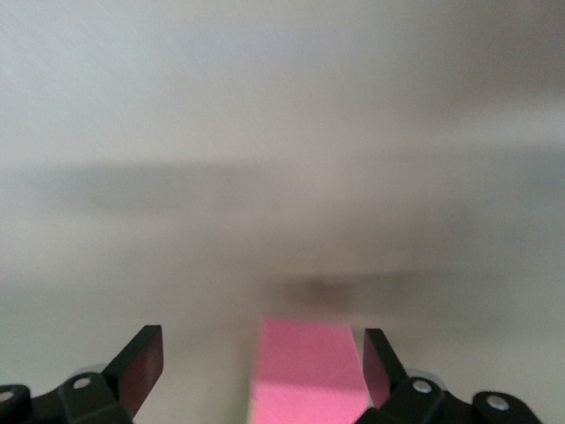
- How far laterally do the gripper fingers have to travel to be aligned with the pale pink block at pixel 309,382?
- Right: 22mm
